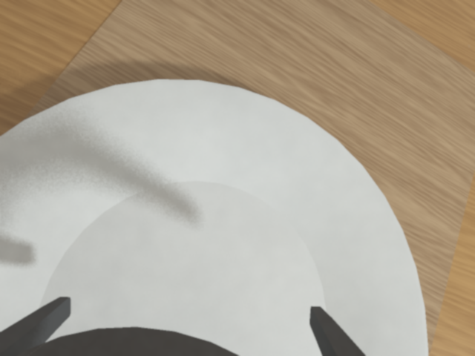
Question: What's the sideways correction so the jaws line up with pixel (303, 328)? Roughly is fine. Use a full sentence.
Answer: The lateral offset of pixel (303, 328) from the gripper fingertips is 0.06 m right.

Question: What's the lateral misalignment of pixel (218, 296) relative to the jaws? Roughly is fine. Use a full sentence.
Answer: Seen from the wrist camera, pixel (218, 296) is offset from the fingertips by 0.01 m right.

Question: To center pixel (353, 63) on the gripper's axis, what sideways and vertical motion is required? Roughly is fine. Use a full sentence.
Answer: To point right at pixel (353, 63), I need to shift 0.11 m right and 0.13 m up.

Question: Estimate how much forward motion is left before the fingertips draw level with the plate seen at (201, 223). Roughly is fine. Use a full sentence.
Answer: Only counting the approach direction, the plate seen at (201, 223) is forward of the fingertip plane by 0.05 m.

